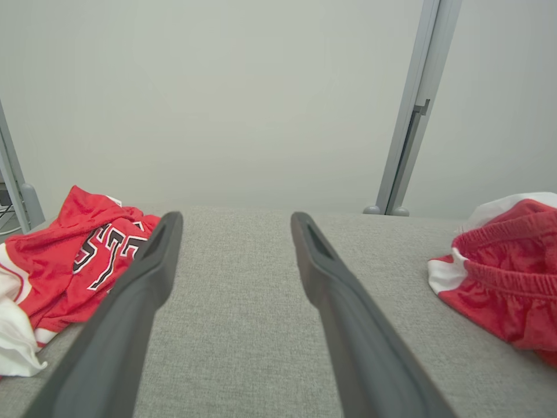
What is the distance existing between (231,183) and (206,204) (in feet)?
0.298

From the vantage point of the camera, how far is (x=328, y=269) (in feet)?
0.266

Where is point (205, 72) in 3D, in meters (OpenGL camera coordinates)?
(-0.158, 0.296, -0.594)

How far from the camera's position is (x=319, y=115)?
2.102 ft

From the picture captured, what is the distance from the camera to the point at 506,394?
20.6 centimetres

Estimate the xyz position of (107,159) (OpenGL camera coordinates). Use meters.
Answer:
(-0.437, 0.127, -0.680)

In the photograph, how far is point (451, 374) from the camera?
0.216m

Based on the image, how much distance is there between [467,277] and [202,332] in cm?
24.3

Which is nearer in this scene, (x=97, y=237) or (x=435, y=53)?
(x=97, y=237)

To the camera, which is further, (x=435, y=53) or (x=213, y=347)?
(x=435, y=53)

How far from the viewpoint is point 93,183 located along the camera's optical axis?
0.710 m

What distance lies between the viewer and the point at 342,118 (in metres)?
0.645

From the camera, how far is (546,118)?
25.47 inches

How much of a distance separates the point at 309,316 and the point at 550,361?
181mm

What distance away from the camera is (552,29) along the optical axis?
1.856ft

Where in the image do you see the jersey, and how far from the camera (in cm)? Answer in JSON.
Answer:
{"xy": [71, 255], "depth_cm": 24.3}

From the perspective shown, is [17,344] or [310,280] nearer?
[310,280]

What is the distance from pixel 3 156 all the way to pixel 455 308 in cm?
105.9

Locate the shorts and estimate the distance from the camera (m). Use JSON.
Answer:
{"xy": [530, 278], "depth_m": 0.230}
